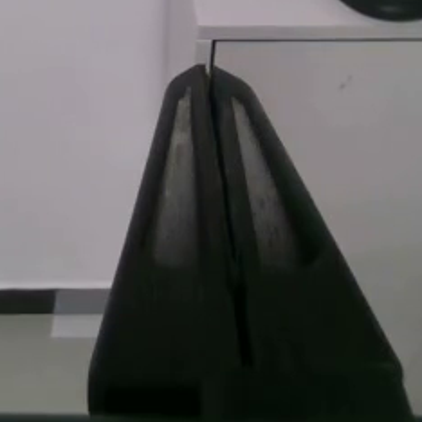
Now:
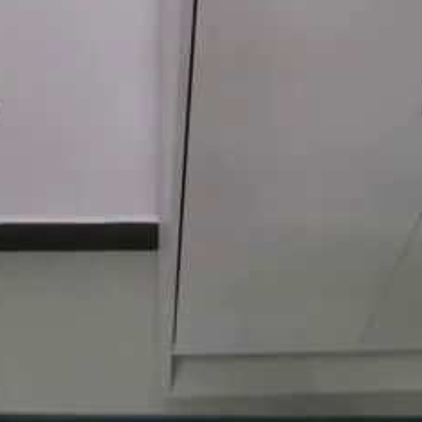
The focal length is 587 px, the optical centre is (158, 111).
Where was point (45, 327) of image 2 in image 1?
[47, 401]
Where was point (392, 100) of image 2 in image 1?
[407, 234]
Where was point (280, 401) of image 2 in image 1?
out of view
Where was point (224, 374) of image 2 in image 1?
out of view
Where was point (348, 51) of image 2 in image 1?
[363, 194]
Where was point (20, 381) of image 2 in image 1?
out of view
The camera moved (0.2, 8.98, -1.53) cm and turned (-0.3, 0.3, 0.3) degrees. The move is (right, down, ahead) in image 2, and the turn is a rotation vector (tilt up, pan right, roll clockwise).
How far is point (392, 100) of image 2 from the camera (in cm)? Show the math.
In image 1: (407, 234)
Lens distortion: small
Corrected for the turn = (407, 234) rotated by (0.3, -0.3, -0.3) degrees = (404, 229)
Disparity in y = 229 − 100 = 129 px
Pixels from centre = 229 − 111 = 118 px
Depth = (focal length × move down − pixels from centre × move ahead) ÷ disparity = (587 × 8.98 − 118 × (-1.53)) ÷ 129 = (5271.26 − (-180.54)) ÷ 129 = 5451.8 ÷ 129 = 42.3 cm
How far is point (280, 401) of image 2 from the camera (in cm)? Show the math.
In image 1: out of view, so can't triangulate
Estimated depth ≈ 73.6 cm
